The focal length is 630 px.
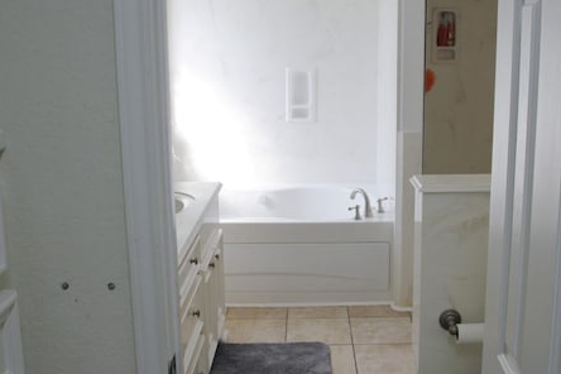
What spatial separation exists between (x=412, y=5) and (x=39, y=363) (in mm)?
2628

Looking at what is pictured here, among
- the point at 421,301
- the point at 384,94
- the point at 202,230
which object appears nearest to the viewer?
the point at 421,301

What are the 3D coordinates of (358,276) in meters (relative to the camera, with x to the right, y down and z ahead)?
(0.45, 0.51, 3.62)

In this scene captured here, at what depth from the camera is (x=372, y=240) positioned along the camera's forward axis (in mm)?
3559

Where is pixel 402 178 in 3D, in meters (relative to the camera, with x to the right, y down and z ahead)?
(0.66, -0.04, 3.38)

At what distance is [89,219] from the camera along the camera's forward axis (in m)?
1.02

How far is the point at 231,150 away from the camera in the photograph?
4424 millimetres

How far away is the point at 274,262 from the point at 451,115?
4.89 feet

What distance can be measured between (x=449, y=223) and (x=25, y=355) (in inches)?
49.3

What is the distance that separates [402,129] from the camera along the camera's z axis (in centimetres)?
330

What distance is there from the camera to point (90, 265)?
1042 mm

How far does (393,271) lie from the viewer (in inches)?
141

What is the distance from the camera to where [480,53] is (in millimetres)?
3905

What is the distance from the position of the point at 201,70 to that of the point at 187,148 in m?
0.55

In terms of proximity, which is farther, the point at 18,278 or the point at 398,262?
the point at 398,262

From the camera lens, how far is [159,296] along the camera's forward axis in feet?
3.43

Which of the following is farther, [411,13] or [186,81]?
[186,81]

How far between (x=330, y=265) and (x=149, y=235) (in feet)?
8.77

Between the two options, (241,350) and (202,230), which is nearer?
(202,230)

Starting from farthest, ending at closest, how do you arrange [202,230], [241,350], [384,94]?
[384,94] → [241,350] → [202,230]

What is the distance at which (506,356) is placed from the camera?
3.81 ft

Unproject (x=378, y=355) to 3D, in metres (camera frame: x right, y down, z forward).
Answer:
(0.47, 0.81, 3.04)

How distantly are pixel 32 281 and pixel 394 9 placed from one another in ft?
9.25
